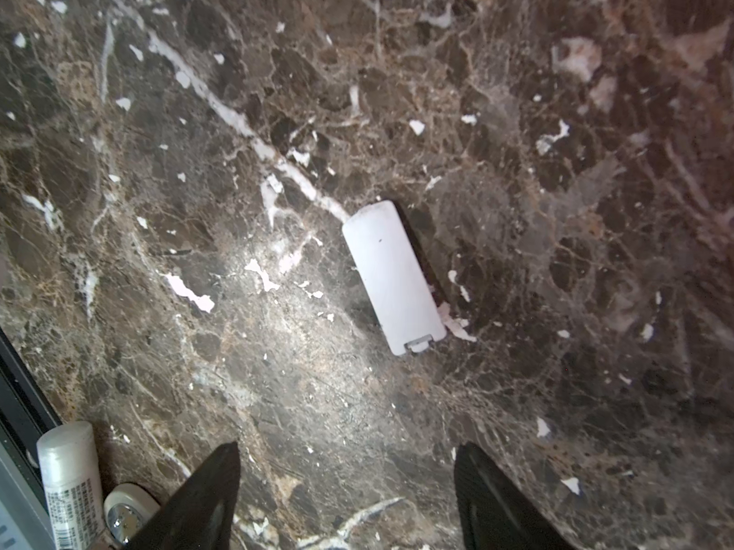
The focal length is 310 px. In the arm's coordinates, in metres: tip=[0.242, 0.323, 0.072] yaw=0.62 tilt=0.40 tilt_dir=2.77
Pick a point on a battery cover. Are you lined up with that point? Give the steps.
Battery cover: pixel (394, 276)
Going straight down, the gripper lands at: (368, 379)
Offset right in the image ≈ 0.012 m
Offset up in the image ≈ 0.048 m
Image right, in the arm's axes = (cos(yaw), sin(yaw)) = (cos(0.62), sin(0.62)) = (0.814, 0.581)
Image up, in the arm's axes = (-sin(yaw), cos(yaw)) = (-0.581, 0.814)
Move = offset right × image right + offset up × image up = 0.012 × (0.814, 0.581) + 0.048 × (-0.581, 0.814) = (-0.018, 0.046) m
New position = tip + move = (0.242, 0.323) + (-0.018, 0.046) = (0.224, 0.369) m
Distance to move = √((-0.018)² + 0.046²) = 0.049 m
Lined up (within 0.02 m)? 0.049 ≥ 0.02, so no
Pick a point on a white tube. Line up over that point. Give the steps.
White tube: pixel (69, 480)
Going straight down, the gripper lands at: (368, 379)
Offset right in the image ≈ -0.175 m
Offset up in the image ≈ -0.068 m
Image right, in the arm's axes = (cos(yaw), sin(yaw)) = (cos(0.62), sin(0.62)) = (0.814, 0.581)
Image up, in the arm's axes = (-sin(yaw), cos(yaw)) = (-0.581, 0.814)
Move = offset right × image right + offset up × image up = -0.175 × (0.814, 0.581) + (-0.068) × (-0.581, 0.814) = (-0.103, -0.157) m
New position = tip + move = (0.242, 0.323) + (-0.103, -0.157) = (0.139, 0.166) m
Distance to move = √((-0.103)² + (-0.157)²) = 0.188 m
Already lined up (within 0.02 m)? 0.188 ≥ 0.02, so no
